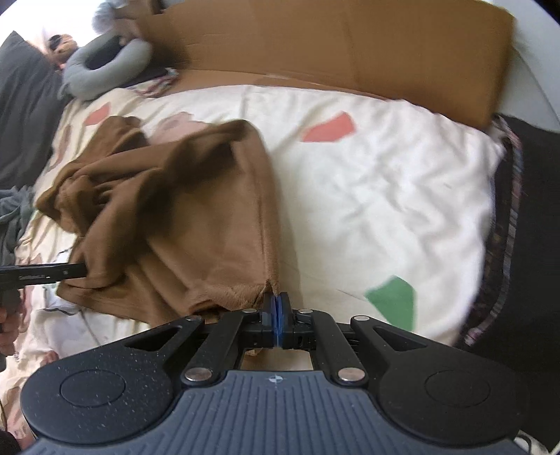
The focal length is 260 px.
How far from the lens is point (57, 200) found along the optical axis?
341 mm

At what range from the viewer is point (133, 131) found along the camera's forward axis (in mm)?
361

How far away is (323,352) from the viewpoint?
0.068 metres

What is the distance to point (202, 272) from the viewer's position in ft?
0.795

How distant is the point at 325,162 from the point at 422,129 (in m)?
0.142

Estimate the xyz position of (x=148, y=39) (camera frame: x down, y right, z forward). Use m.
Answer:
(-0.594, -0.387, 0.529)

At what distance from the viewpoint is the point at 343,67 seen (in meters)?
0.357

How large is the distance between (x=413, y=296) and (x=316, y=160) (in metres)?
0.192

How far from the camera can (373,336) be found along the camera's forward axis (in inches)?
2.95

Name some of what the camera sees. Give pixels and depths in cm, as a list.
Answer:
- patterned bedsheet (384,182): 27.0 cm

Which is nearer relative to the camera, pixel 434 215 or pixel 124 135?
pixel 434 215

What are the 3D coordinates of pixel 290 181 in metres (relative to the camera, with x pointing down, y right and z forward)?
(-0.067, 0.014, 0.297)

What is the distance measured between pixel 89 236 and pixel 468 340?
384mm

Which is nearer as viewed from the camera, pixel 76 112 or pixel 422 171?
pixel 422 171

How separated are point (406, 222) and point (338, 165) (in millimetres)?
107

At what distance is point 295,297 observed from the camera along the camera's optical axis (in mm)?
234

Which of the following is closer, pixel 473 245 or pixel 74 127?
pixel 473 245

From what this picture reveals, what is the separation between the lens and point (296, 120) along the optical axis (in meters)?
0.346
